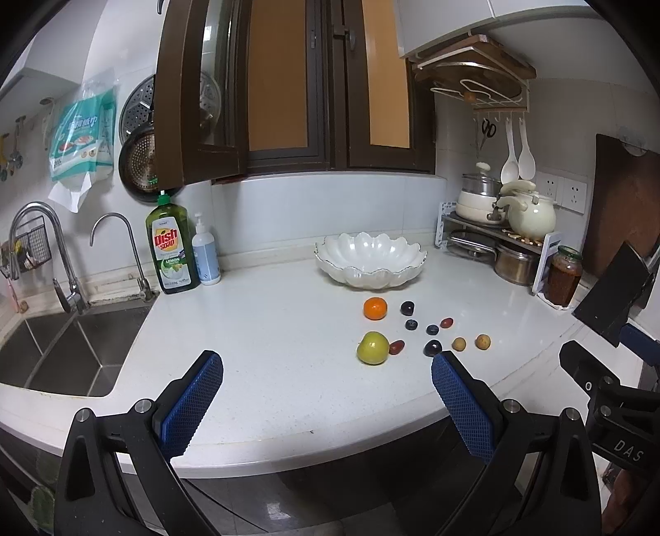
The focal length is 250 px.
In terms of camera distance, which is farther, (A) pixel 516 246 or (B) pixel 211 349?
(A) pixel 516 246

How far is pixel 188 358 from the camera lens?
14.41 inches

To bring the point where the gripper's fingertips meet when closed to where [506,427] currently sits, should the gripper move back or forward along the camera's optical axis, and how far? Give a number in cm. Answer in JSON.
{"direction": "back", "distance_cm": 7.6}

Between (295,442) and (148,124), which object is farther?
(148,124)

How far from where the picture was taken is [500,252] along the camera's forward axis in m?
0.609

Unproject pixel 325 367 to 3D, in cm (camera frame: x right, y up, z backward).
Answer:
(-0.3, -12.9, -35.9)

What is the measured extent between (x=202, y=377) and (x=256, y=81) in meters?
0.886

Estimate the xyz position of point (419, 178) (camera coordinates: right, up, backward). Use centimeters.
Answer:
(30.9, 34.0, -76.1)

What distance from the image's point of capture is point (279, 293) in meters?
0.569

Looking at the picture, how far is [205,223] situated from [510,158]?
91.8 centimetres

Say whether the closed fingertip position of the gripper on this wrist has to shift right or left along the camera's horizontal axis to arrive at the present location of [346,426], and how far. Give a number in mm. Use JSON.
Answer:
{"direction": "right", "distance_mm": 23}

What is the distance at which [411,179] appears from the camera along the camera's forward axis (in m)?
0.754

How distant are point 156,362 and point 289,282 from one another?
0.362 m

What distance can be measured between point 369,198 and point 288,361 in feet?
1.847

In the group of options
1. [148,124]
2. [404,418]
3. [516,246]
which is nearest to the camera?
[404,418]

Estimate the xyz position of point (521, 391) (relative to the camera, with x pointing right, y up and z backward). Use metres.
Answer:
(0.290, -0.166, -0.269)

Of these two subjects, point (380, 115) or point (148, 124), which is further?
point (380, 115)

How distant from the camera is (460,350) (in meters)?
0.367

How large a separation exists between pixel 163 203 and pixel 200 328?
0.327 m

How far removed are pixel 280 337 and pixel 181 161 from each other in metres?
0.343

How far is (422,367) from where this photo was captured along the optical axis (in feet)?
1.136

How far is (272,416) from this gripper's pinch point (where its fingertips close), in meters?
0.211

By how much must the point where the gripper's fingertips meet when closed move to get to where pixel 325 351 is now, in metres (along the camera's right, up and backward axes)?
(-0.002, -0.079, -0.263)

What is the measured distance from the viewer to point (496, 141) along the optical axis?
58.0 centimetres

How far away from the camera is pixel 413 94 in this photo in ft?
2.271

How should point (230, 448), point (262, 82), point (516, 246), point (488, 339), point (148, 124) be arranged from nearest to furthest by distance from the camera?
point (230, 448) < point (488, 339) < point (148, 124) < point (516, 246) < point (262, 82)

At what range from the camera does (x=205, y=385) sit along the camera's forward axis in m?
0.088
